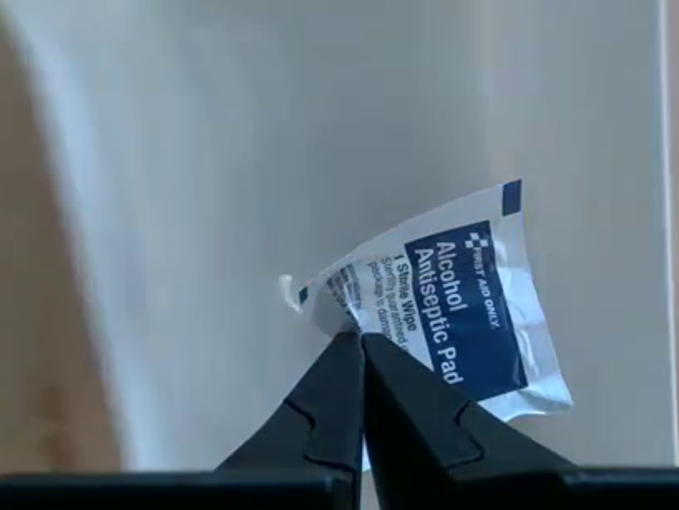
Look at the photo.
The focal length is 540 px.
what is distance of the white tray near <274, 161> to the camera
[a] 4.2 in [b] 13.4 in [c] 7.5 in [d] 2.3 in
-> c
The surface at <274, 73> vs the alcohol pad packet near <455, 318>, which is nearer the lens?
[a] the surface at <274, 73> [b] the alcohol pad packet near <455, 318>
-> b
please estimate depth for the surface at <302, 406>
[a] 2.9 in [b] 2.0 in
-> a
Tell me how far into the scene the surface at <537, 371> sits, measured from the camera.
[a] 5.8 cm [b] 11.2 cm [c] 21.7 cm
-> b
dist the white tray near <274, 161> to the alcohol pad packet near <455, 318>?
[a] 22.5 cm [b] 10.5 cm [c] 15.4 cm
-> b
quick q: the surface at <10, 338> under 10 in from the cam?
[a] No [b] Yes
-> b
